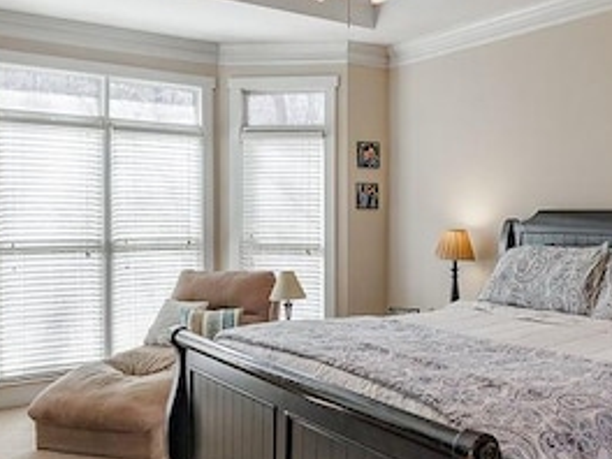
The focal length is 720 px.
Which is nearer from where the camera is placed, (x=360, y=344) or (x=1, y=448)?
(x=360, y=344)

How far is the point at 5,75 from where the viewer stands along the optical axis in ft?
17.7

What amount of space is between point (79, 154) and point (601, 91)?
3.75m

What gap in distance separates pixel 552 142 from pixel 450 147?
99cm

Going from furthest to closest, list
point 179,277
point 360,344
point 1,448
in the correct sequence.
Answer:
point 179,277 → point 1,448 → point 360,344

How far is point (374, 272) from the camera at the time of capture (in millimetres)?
5973

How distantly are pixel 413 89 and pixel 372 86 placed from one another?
1.20 ft

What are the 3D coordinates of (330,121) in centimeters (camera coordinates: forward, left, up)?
(587, -22, 88)

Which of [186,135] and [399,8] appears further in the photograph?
[186,135]

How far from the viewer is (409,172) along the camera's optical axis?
5.82 m

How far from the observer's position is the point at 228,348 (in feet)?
10.4

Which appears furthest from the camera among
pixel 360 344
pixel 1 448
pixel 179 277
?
pixel 179 277

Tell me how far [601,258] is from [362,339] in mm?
1552

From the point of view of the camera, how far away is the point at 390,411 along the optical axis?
211cm

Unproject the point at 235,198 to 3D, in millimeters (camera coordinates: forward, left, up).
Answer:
(6078, 547, 262)

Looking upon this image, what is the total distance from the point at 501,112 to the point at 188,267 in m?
2.82

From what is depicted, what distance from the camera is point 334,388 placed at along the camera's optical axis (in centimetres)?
243

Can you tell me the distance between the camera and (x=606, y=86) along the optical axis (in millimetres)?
4165

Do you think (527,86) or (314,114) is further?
(314,114)

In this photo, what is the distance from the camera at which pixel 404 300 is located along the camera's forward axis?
232 inches

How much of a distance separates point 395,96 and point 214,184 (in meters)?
1.66

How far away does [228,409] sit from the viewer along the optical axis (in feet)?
10.2

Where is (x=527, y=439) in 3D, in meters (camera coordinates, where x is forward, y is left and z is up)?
(1.90, -0.60, -0.57)
